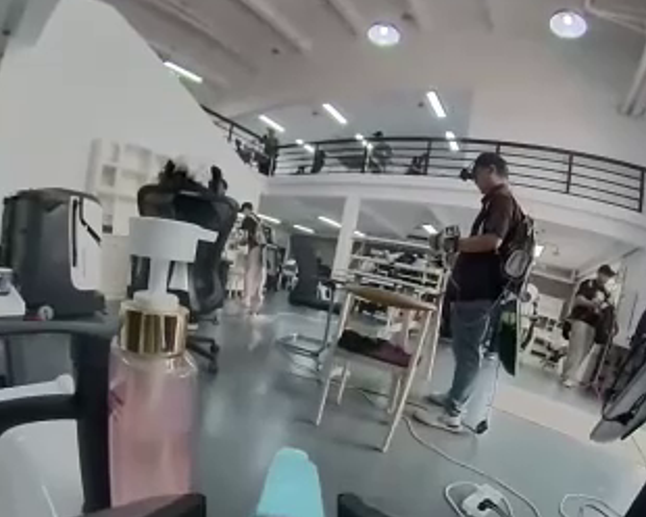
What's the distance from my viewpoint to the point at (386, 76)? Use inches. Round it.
I'd say 283 in.
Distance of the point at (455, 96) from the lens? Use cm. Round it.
680 cm.
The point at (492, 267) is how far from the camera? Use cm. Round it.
It's roughly 174 cm from the lens.
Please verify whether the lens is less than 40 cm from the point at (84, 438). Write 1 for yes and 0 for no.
1
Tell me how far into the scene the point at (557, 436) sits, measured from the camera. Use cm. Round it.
Around 192 cm.
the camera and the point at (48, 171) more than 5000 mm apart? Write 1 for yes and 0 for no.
0
